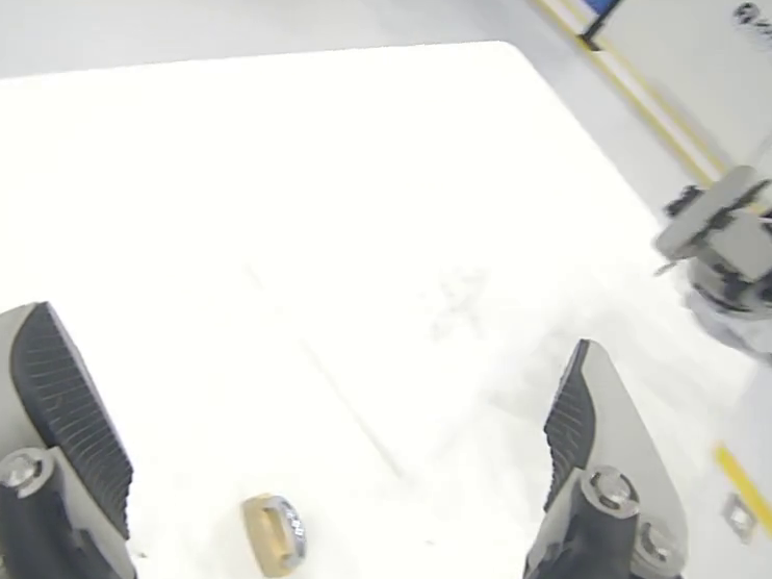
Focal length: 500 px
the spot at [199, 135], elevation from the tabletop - 0.0 cm
